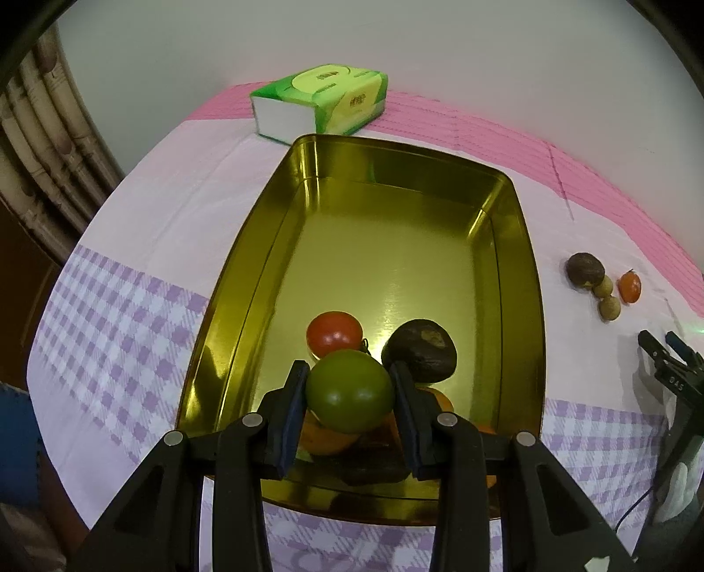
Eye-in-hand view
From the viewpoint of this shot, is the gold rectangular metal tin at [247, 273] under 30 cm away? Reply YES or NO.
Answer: YES.
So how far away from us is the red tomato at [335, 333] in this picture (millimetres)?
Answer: 142 mm.
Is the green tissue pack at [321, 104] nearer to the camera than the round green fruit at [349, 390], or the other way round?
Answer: The round green fruit.
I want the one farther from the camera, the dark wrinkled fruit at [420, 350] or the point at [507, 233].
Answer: The point at [507, 233].
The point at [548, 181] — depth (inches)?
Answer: 10.0 in.
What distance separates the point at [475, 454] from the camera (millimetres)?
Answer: 60 mm.
